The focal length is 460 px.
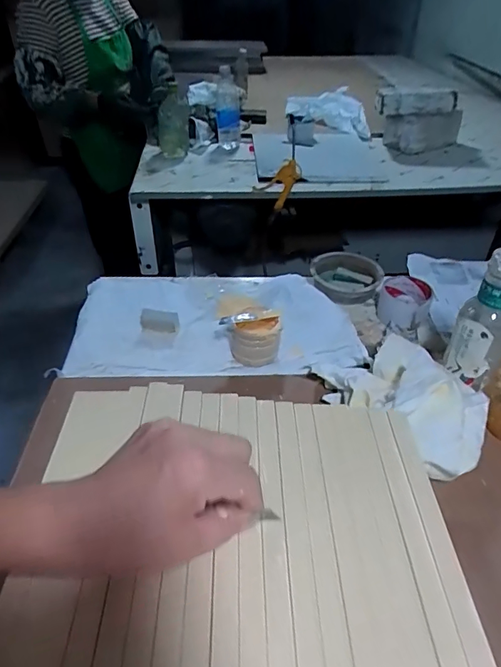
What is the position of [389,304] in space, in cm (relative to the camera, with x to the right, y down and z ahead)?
(23.7, -5.0, 78.2)

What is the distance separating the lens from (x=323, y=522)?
30.8 centimetres

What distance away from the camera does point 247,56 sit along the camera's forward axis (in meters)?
1.72

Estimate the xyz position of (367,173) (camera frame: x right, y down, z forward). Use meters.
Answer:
(0.318, -0.435, 1.246)

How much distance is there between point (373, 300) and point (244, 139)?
0.85 meters

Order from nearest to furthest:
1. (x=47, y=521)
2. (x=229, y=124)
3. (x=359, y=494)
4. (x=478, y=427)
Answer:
(x=47, y=521) < (x=359, y=494) < (x=478, y=427) < (x=229, y=124)

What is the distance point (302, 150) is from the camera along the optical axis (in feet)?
4.22

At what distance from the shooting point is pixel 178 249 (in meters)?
1.60

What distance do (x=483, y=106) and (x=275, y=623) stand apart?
180.6 cm

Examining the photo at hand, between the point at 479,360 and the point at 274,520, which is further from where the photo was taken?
the point at 479,360

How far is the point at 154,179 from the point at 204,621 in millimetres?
1122

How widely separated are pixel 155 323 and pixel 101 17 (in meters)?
1.12

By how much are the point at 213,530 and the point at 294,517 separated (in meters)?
0.07

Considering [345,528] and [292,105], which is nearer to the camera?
[345,528]

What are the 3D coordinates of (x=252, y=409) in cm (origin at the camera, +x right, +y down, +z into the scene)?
(0.2, 6.5, 39.1)

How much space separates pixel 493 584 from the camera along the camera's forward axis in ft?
1.45

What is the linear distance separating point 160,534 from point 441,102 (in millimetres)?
1439

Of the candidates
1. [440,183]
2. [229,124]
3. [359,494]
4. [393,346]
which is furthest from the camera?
[229,124]

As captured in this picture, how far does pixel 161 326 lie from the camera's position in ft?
2.40

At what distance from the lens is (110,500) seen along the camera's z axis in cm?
24.7

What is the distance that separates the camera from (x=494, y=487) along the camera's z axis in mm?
513

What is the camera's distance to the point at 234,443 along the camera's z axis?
28.9 centimetres

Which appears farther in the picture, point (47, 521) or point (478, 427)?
point (478, 427)
